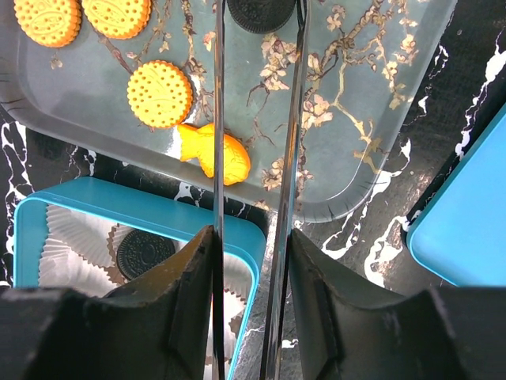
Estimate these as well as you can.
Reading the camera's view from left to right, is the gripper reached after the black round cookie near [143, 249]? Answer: yes
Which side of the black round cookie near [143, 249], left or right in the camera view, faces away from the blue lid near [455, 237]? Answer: left
